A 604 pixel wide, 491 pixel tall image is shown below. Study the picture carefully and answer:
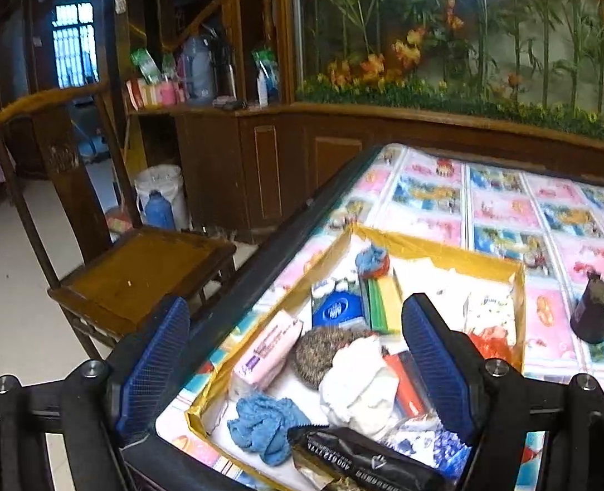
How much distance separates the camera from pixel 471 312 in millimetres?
308

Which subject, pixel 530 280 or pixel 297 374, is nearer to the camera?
pixel 297 374

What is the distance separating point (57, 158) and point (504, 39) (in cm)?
168.7

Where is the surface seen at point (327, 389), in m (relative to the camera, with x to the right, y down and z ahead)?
(0.019, 0.106, 0.237)

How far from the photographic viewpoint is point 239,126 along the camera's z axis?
59.56 inches

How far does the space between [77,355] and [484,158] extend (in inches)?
74.72

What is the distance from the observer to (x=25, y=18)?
189.5cm

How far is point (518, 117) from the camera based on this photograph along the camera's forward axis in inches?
47.41

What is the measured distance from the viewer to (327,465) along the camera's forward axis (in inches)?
7.20

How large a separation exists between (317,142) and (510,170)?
3.311 ft

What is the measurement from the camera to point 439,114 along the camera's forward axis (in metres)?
1.315

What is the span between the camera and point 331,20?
51.96 inches

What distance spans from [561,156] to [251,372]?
1537mm

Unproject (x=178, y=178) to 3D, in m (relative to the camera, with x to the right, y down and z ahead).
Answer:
(-0.697, -0.366, 1.825)

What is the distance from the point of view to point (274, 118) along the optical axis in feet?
5.110

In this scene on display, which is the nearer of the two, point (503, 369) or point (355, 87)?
point (503, 369)

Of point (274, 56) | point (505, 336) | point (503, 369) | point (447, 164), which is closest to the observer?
point (503, 369)
